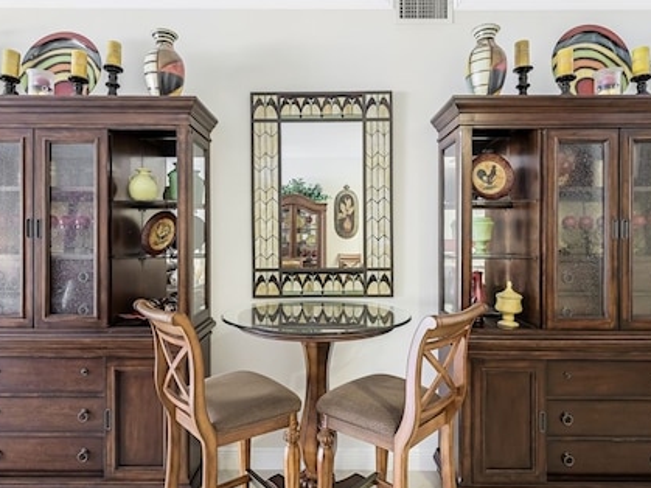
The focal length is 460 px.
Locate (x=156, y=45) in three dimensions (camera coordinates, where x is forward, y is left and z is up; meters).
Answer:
(2.69, 1.00, 1.17)

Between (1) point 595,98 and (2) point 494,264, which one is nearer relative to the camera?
(1) point 595,98

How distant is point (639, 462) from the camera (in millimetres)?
2274

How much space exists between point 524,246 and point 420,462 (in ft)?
4.55

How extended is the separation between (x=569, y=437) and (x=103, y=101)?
2.82 meters

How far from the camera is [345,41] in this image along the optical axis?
2693mm

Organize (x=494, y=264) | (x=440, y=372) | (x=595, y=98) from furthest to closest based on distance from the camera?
1. (x=494, y=264)
2. (x=595, y=98)
3. (x=440, y=372)

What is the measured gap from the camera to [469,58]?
7.70 ft

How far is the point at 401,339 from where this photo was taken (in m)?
2.72

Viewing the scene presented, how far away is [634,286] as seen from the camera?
2260mm

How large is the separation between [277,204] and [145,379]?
3.85 feet

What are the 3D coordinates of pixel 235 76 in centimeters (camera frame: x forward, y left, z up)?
(270, 53, 99)

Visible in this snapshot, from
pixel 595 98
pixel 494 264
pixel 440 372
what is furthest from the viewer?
pixel 494 264

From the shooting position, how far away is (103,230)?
2264mm

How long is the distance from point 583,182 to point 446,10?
1267 mm

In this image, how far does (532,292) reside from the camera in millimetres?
2336

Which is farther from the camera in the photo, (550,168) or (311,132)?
(311,132)

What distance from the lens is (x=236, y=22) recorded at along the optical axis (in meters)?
2.69

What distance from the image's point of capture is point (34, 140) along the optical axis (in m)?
2.22

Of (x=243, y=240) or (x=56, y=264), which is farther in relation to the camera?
(x=243, y=240)

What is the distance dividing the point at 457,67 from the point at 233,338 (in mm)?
2081

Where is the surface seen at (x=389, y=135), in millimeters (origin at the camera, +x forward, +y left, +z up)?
(2667, -373, 632)

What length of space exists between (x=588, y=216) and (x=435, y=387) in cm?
127
